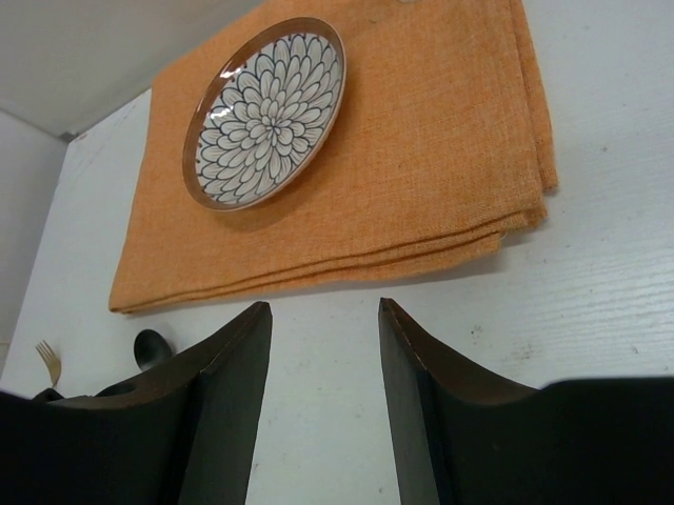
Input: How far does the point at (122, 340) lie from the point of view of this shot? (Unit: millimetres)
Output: 472 mm
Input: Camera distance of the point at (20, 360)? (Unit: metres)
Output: 0.606 m
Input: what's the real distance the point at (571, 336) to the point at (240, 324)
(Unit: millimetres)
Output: 192 mm
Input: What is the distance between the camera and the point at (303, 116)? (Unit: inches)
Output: 15.4 in
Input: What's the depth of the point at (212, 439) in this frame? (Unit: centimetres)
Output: 8.2 cm
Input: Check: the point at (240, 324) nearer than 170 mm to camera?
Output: yes
